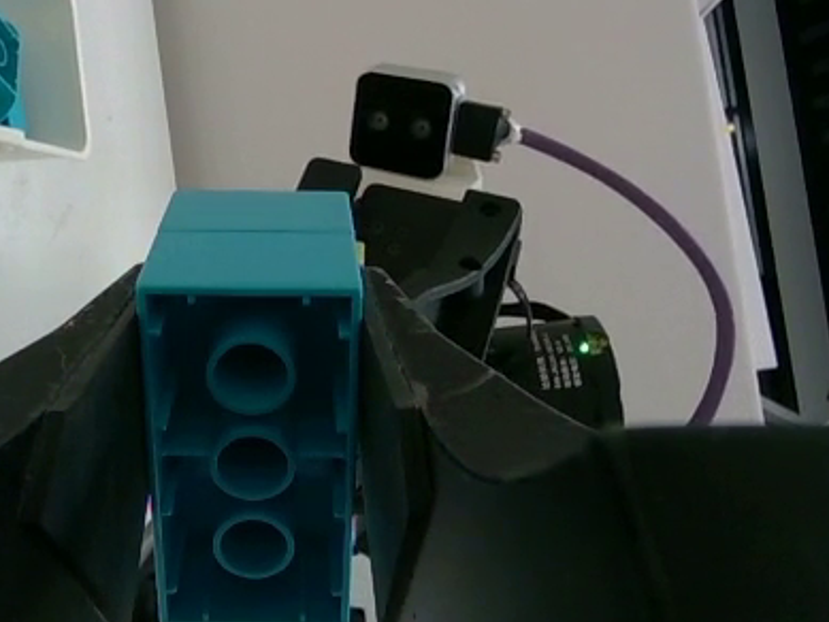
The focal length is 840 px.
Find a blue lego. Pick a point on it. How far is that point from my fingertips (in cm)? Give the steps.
Where the fingertips would meet: at (270, 281), depth ≈ 14.9 cm
Blue lego: at (248, 284), depth ≈ 11.4 cm
Forward = object depth - fingertip depth = 11.4 - 14.9 = -3.5 cm
Right of the fingertips ≈ -0.2 cm
Down from the fingertips ≈ -0.3 cm
Distance = sqrt(forward^2 + right^2 + down^2) = sqrt((-3.5)^2 + (-0.2)^2 + (-0.3)^2) = 3.5 cm
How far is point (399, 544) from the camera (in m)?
0.084
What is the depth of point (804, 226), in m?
3.332
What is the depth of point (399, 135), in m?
0.344
